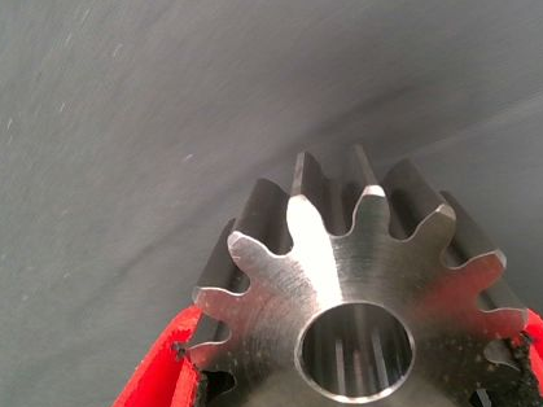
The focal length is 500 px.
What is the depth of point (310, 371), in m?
0.073
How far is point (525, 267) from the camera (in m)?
0.147
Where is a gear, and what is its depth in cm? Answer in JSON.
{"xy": [310, 267], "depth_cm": 6.9}
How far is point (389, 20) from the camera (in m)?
0.122
